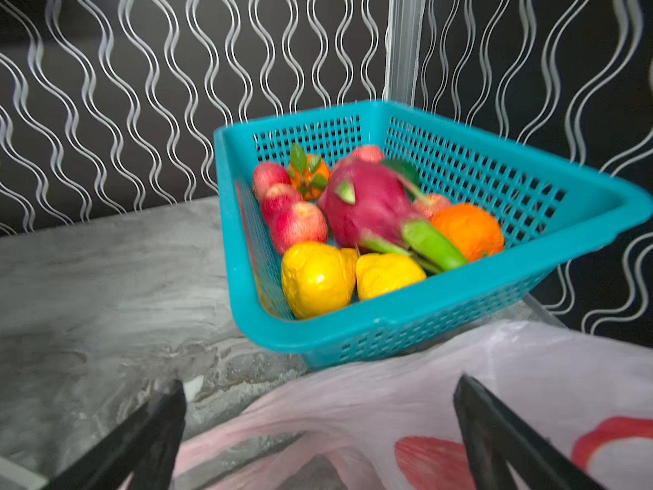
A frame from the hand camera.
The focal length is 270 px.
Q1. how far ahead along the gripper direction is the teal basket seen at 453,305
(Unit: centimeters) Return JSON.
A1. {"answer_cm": 4.0}

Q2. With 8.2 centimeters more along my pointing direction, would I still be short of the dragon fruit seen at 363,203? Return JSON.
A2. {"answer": true}

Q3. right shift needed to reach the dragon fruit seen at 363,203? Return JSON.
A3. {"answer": true}

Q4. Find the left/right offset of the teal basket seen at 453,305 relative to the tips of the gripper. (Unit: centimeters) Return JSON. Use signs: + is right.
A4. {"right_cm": 6.4}

